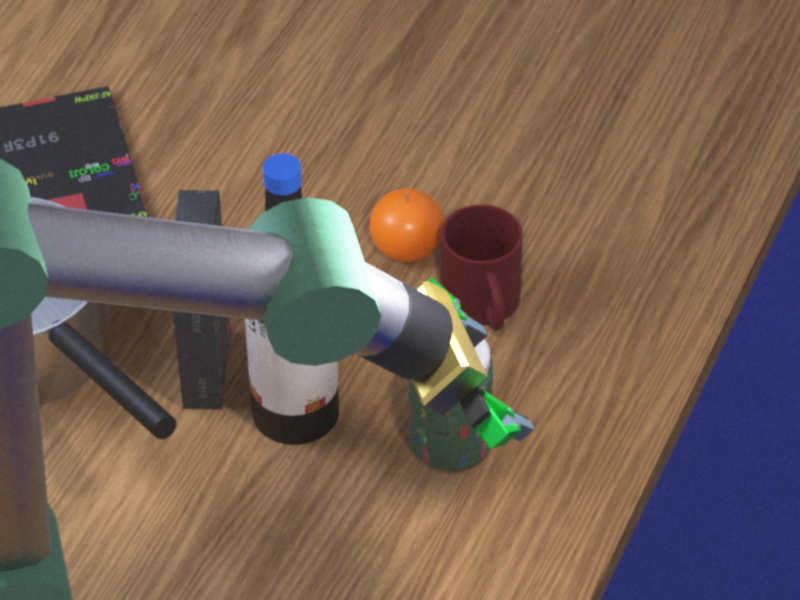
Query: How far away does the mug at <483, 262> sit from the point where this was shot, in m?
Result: Around 2.44 m
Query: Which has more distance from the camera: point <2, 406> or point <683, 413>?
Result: Point <683, 413>
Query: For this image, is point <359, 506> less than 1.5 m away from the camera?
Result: No
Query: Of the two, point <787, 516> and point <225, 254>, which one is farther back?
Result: Point <787, 516>
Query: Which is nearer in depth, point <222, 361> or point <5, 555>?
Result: Point <5, 555>
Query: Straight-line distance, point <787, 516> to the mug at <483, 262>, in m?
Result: Around 1.10 m
